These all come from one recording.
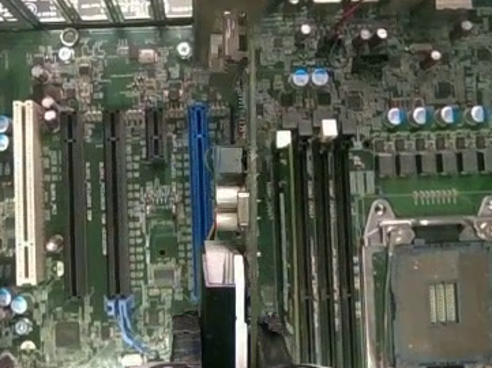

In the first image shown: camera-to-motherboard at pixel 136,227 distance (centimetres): 25.8
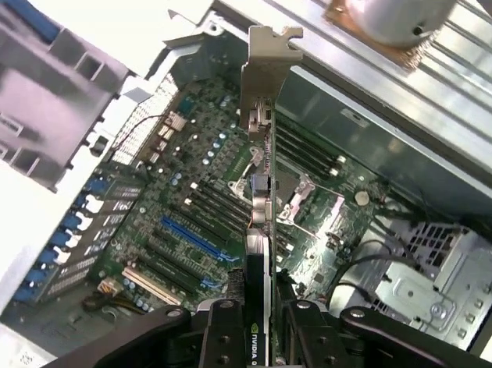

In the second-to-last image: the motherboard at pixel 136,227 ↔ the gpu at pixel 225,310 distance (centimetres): 13.5
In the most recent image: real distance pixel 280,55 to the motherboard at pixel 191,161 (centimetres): 30.7
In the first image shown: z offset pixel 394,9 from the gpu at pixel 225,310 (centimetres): 13.0
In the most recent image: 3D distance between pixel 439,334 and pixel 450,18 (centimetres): 45.4
